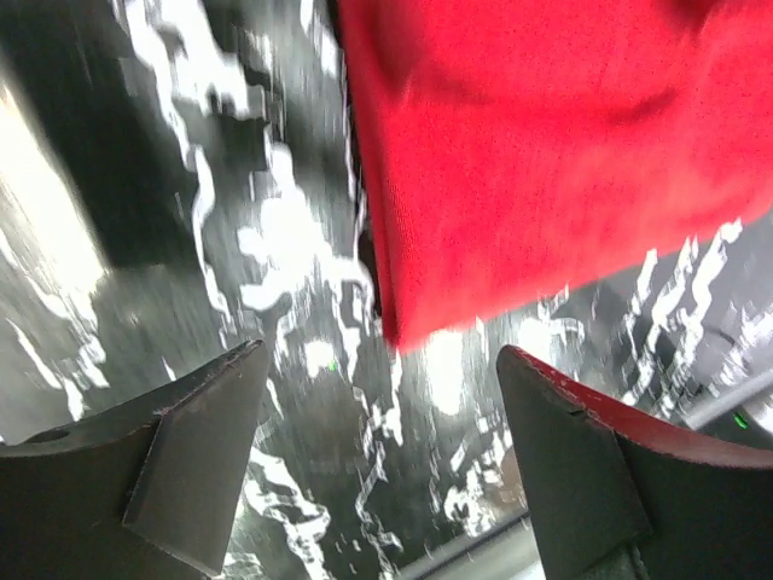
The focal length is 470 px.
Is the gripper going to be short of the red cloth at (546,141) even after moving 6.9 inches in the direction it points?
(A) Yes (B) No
B
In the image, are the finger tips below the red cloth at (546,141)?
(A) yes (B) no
A
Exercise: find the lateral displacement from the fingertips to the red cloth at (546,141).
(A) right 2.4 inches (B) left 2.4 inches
A
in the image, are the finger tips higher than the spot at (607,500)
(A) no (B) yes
B
